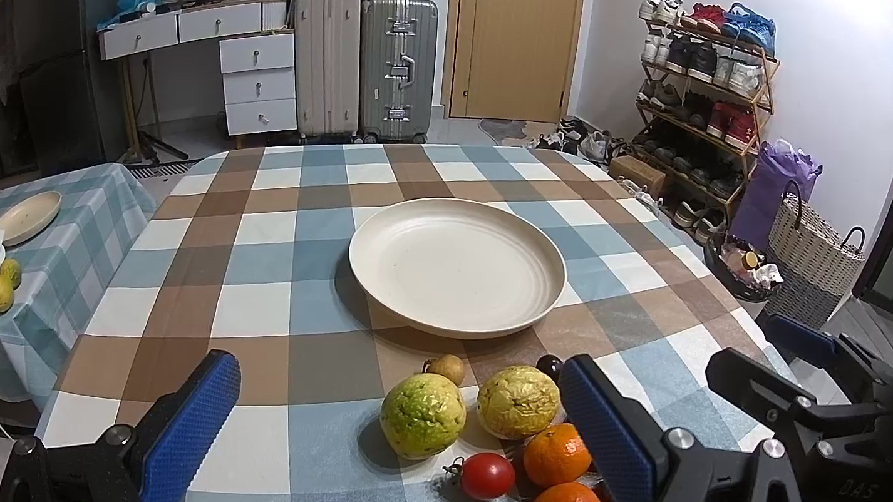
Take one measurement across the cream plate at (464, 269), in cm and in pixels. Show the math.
Actual size ≈ 22.1 cm
Edge pixels: (348, 252), (564, 284)
Size in the image = √((564 - 348)² + (284 - 252)²) = 218 px
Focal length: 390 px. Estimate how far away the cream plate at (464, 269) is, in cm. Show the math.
Distance = focal length · actual size / size in the image = 390 · 22.1 / 218 = 39.5 cm
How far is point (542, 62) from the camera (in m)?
2.604
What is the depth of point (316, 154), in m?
0.655
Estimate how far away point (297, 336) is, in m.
0.320
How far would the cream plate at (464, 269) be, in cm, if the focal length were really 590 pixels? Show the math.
Distance = focal length · actual size / size in the image = 590 · 22.1 / 218 = 59.8 cm
